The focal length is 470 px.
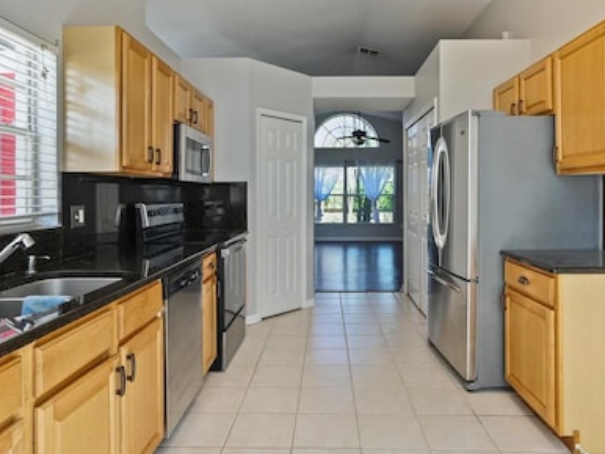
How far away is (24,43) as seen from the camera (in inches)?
82.9

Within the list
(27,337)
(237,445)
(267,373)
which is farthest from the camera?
(267,373)

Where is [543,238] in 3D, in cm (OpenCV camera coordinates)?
(148, 7, 281)

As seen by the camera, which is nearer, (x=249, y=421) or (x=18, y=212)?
(x=18, y=212)

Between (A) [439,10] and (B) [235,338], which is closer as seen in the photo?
(B) [235,338]

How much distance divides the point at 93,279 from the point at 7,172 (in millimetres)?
611

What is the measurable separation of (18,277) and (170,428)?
0.94 meters

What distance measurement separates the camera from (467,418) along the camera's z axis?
2556 mm

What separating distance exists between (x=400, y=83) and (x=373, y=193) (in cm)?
754

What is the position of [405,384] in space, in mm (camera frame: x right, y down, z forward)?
(662, 1001, 3023)

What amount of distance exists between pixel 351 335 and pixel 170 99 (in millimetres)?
2436

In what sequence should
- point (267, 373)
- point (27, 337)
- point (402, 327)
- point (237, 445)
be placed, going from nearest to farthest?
point (27, 337)
point (237, 445)
point (267, 373)
point (402, 327)

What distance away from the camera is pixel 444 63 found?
3956 millimetres

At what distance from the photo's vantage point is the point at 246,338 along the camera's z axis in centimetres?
408

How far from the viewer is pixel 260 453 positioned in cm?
224

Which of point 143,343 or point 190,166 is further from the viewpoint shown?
point 190,166

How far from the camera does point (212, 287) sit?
3.06 meters

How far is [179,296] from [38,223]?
0.75 metres

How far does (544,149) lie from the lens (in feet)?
9.11

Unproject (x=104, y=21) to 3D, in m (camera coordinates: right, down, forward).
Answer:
(-1.21, -1.26, 2.84)

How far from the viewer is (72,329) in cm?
139

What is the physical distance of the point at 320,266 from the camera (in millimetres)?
8291

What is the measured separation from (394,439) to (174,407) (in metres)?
1.08
